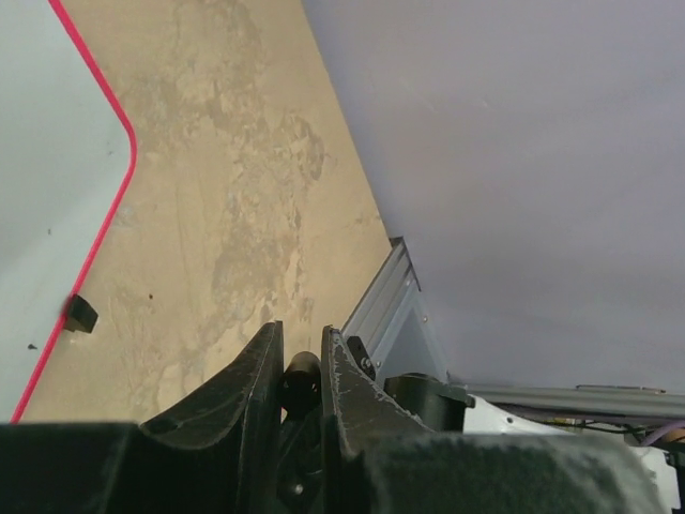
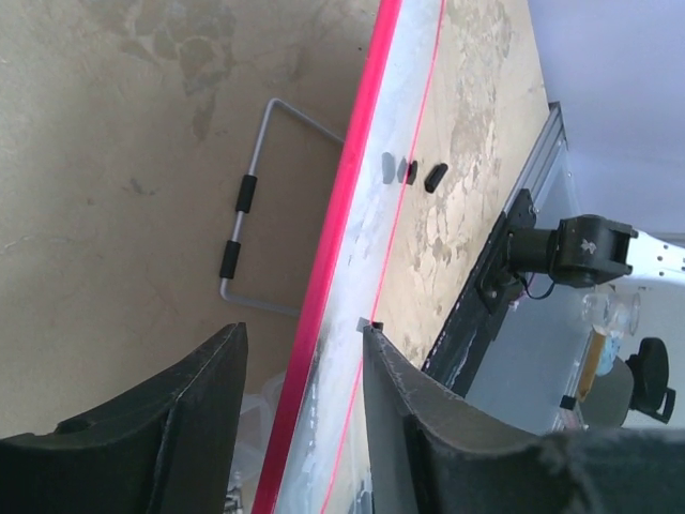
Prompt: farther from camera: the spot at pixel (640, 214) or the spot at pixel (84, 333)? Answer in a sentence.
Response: For the spot at pixel (640, 214) versus the spot at pixel (84, 333), the deeper object is the spot at pixel (640, 214).

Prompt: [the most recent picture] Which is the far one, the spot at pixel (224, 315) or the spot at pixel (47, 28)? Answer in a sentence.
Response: Of the two, the spot at pixel (224, 315) and the spot at pixel (47, 28), the farther is the spot at pixel (224, 315).

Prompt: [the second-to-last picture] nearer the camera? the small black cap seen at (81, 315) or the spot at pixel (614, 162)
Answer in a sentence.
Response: Looking at the small black cap seen at (81, 315) and the spot at pixel (614, 162), what sits nearer the lens is the small black cap seen at (81, 315).

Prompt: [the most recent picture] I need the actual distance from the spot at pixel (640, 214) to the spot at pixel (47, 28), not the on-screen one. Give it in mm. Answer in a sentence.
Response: The distance from the spot at pixel (640, 214) to the spot at pixel (47, 28) is 956 millimetres.

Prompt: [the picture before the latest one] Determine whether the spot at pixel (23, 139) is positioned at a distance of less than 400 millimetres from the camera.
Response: Yes

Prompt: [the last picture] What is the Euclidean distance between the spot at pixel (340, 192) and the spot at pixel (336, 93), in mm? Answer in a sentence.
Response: The spot at pixel (340, 192) and the spot at pixel (336, 93) are 292 millimetres apart.

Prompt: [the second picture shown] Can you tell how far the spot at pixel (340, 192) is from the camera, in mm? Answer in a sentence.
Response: The spot at pixel (340, 192) has a depth from the camera of 128 millimetres.

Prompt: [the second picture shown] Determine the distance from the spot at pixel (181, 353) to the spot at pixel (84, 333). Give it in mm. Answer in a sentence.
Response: Measured in 3D, the distance from the spot at pixel (181, 353) to the spot at pixel (84, 333) is 65 millimetres.

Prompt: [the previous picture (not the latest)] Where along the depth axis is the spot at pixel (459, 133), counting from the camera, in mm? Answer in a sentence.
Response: The spot at pixel (459, 133) is at a depth of 575 millimetres.

